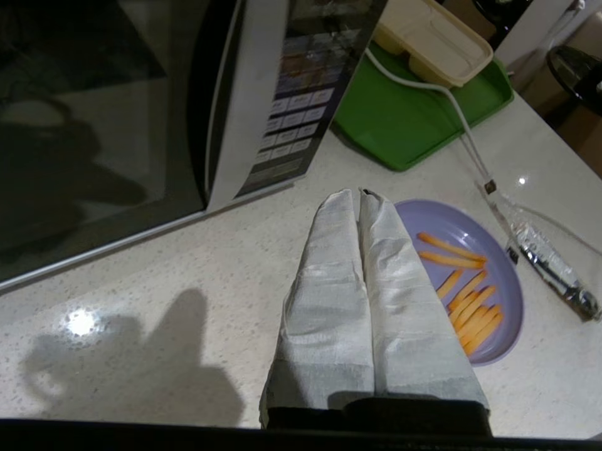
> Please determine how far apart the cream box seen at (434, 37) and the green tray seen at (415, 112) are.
~6.1 inches
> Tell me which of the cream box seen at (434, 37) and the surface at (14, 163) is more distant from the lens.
The cream box seen at (434, 37) sits farther back.
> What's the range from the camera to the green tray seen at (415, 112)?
It's roughly 23.8 inches from the lens.
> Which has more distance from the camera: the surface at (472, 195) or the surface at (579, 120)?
the surface at (579, 120)
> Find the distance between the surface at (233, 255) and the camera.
Estimated at 15.3 inches.
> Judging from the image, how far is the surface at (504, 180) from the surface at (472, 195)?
Roughly 3.2 inches in a straight line.
